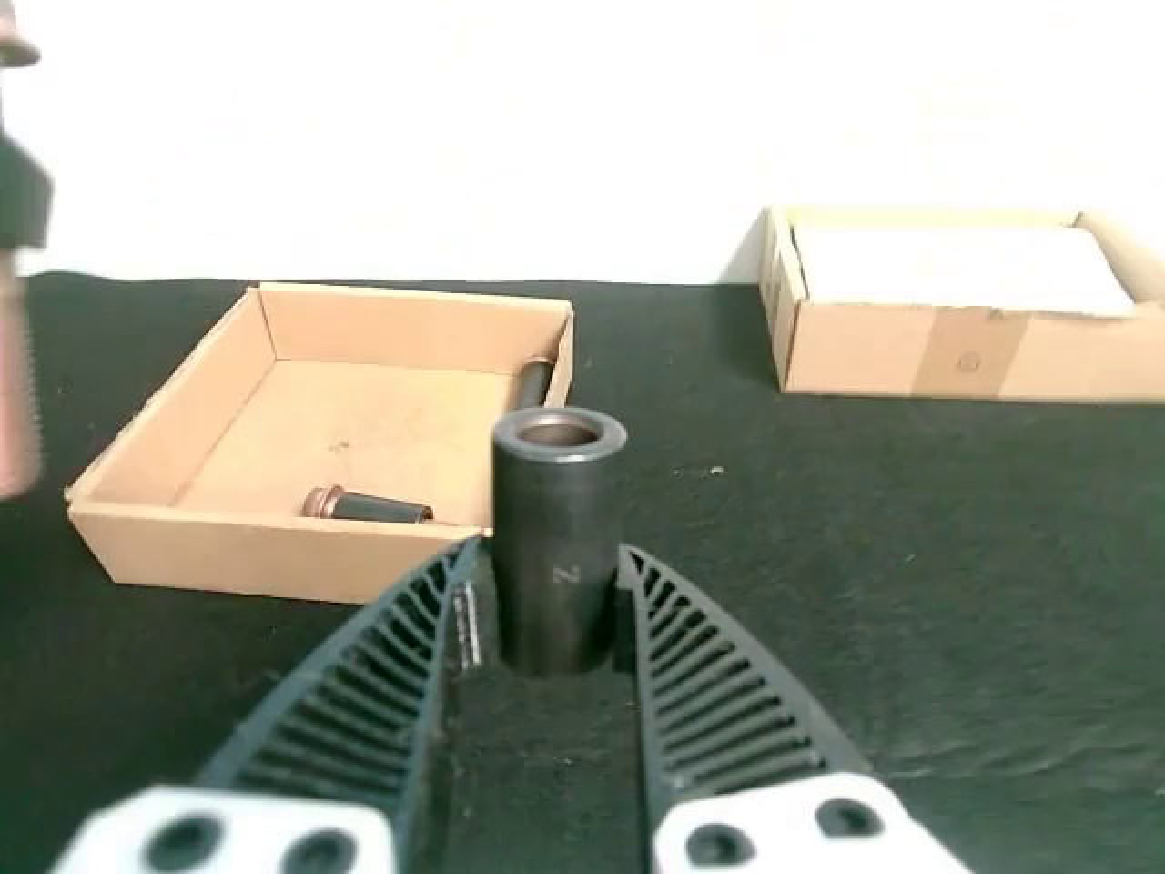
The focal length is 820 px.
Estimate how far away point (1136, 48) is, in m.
0.420
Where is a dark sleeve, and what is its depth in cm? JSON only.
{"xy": [559, 510], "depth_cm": 11.4}
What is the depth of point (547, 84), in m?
0.424
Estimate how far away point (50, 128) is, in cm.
43.0
